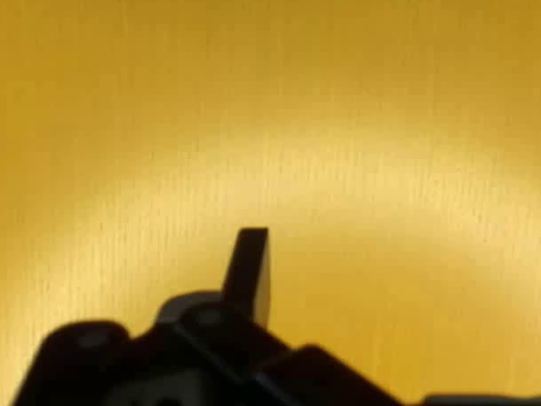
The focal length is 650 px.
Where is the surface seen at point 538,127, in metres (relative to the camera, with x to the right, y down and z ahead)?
(0.187, -0.052, 0.438)

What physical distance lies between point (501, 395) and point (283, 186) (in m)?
0.237

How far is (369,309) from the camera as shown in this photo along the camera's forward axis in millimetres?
487

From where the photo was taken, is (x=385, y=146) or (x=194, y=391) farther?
(x=385, y=146)

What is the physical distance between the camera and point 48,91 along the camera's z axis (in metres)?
0.456

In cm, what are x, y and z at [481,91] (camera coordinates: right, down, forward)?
(14.5, -7.6, 43.4)

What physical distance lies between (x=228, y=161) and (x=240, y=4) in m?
0.107

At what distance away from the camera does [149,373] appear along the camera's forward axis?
0.371 feet

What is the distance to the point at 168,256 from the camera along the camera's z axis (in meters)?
0.485

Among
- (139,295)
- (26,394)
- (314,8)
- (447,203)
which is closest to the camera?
(26,394)

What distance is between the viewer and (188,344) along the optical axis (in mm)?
112

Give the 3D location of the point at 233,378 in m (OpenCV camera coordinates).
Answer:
(-0.005, 0.026, 0.101)

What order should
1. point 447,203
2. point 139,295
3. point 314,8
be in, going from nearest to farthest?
point 314,8, point 447,203, point 139,295

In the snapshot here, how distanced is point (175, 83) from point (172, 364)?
0.353 metres

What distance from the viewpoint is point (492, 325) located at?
0.485 meters

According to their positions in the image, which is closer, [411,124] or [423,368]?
[411,124]

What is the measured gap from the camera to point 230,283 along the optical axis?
131 millimetres

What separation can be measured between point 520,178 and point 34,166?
34.3 centimetres

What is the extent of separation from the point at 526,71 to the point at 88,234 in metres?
0.329

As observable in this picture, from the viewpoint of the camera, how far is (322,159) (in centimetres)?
45.5

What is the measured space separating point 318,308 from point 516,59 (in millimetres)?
228

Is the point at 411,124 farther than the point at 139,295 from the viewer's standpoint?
No

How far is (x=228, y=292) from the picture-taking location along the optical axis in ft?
0.421
